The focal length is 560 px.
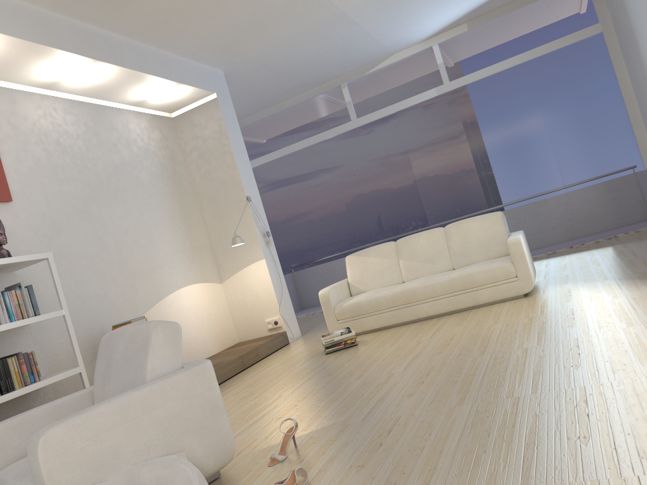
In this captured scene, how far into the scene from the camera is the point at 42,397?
14.8ft

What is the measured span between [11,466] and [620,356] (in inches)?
119

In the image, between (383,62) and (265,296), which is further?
(383,62)

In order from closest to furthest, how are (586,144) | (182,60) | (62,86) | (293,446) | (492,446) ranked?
(492,446)
(293,446)
(62,86)
(182,60)
(586,144)

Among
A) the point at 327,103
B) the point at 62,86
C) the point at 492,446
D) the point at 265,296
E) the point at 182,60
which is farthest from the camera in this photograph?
the point at 327,103

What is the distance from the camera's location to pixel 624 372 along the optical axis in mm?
2593

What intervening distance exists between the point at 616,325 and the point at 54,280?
401 cm

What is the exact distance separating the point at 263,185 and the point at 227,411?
31.8 feet

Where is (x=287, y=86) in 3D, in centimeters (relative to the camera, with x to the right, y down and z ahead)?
(-55, -241, 867)

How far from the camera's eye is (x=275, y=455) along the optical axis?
2.78 m

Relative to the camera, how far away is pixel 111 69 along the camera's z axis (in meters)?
5.44

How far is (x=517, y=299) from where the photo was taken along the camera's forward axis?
5.26 metres

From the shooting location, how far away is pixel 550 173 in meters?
7.98

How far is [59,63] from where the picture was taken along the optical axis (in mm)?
5002

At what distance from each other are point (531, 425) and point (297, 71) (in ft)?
22.1

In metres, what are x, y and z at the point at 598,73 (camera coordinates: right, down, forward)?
(3.74, -2.30, 7.64)

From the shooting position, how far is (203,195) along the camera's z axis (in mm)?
7156

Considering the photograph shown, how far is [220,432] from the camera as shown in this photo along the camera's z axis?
2.74 m

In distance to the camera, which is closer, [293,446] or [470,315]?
[293,446]

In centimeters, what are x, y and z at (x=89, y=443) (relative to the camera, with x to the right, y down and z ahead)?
(-96, 82, 229)

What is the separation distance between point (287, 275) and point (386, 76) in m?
4.05

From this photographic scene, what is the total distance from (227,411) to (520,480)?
2.76 meters

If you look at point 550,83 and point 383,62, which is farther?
point 383,62
